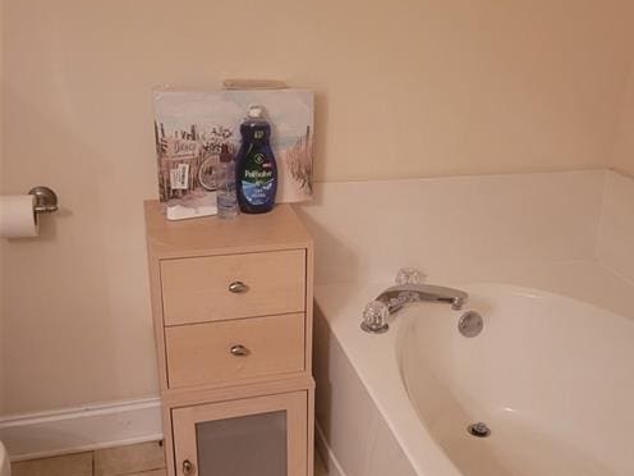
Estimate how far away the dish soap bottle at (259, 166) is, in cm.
165.6
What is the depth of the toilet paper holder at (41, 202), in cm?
163.4
